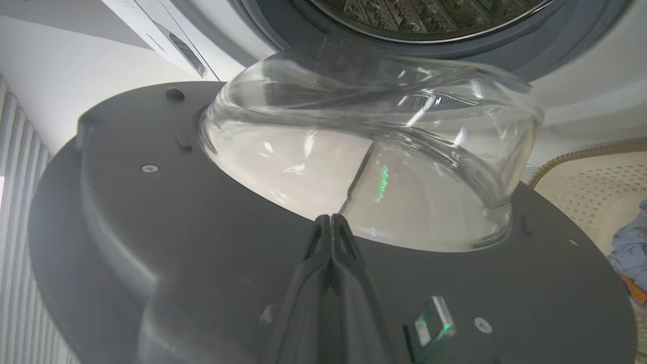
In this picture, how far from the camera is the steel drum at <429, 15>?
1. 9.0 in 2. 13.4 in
2
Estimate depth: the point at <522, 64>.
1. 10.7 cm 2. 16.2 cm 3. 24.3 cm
3
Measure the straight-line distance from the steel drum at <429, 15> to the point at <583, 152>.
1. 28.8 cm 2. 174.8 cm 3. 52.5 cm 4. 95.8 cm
1
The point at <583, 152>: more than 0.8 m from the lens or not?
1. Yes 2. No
2
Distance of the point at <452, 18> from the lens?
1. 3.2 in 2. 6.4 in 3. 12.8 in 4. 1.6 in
3
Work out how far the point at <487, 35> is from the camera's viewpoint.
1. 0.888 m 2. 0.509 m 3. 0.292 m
3
